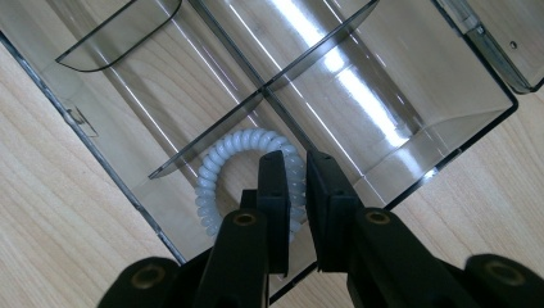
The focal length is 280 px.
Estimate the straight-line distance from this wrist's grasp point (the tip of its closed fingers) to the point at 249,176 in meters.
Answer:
0.03

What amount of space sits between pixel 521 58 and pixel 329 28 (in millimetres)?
98

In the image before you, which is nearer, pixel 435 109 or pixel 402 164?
pixel 402 164

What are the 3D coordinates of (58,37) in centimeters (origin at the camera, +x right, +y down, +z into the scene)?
(-10.3, -5.7, 13.4)

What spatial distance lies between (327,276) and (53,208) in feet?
0.46

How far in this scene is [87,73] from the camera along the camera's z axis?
134mm

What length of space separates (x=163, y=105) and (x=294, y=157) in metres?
0.07

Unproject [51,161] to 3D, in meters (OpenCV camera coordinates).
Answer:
(-0.107, 0.003, 0.135)

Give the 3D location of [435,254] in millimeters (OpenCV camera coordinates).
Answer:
(84, 51, 140)

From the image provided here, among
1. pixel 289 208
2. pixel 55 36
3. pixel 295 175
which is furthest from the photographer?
pixel 55 36

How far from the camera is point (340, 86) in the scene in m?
0.14

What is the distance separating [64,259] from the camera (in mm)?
136

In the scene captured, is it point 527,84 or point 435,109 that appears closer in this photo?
point 527,84

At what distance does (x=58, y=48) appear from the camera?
0.440ft

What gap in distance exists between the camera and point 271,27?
136 mm

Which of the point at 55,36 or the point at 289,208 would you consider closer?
the point at 289,208

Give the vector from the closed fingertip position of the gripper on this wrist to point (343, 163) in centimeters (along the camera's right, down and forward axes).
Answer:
(2.7, -0.4, 2.6)

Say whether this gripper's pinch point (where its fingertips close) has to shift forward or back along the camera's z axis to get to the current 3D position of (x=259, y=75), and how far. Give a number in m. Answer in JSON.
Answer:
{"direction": "forward", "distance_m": 0.024}

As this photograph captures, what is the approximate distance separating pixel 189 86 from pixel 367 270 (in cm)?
11.2

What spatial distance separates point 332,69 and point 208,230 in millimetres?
94

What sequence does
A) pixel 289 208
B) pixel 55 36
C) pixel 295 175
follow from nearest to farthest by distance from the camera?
1. pixel 289 208
2. pixel 295 175
3. pixel 55 36

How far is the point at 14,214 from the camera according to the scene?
0.443ft

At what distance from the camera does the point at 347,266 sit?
0.08m

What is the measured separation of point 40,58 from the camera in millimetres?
134

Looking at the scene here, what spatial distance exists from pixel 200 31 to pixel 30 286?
0.15m

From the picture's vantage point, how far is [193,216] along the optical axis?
137 mm

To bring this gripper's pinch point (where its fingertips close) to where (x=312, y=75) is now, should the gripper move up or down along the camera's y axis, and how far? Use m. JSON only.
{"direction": "up", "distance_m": 0.047}
